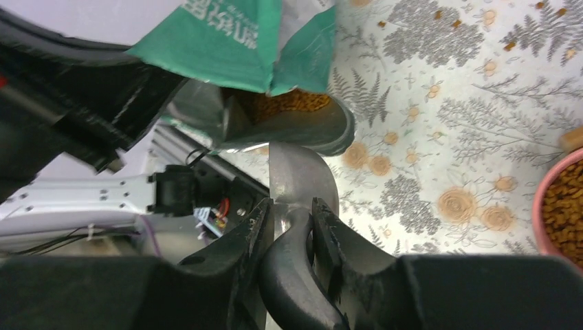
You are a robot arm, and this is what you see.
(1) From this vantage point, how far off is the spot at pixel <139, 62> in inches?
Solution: Approx. 7.8 inches
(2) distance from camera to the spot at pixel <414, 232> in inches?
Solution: Approx. 14.8 inches
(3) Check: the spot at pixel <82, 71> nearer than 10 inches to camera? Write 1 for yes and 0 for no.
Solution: 1
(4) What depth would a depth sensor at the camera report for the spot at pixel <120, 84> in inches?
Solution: Approx. 7.7 inches
